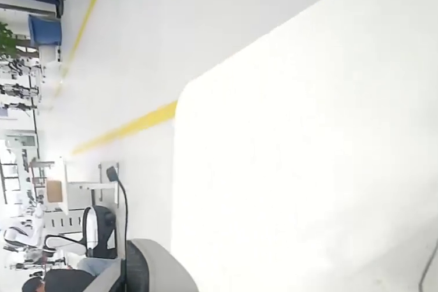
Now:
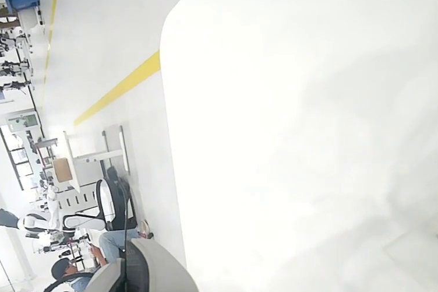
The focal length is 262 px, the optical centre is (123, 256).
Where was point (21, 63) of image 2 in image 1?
[31, 89]
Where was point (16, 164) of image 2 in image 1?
[5, 178]
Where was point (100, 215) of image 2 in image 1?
[82, 241]
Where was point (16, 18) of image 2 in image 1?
[36, 51]
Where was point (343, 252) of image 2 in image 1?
[317, 290]
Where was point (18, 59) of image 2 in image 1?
[29, 85]
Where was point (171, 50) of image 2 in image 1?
[189, 110]
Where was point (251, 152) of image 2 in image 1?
[248, 200]
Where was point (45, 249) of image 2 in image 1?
[18, 266]
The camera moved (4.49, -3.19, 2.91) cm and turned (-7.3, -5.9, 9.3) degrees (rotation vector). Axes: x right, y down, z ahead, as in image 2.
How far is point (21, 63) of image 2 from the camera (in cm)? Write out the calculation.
In image 1: (31, 89)
Lens distortion: small
Without the rotation = (31, 89) rotated by (7.3, 5.9, -9.3) degrees = (24, 62)
Shift in x = 24 - 21 = 3 px, too small to triangulate
Estimated depth ≈ 529.4 cm
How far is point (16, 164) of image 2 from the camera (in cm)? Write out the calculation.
In image 1: (5, 178)
Lens distortion: small
Without the rotation = (5, 178) rotated by (7.3, 5.9, -9.3) degrees = (18, 163)
Shift in x = 18 - 16 = 2 px, too small to triangulate
Estimated depth ≈ 619.9 cm
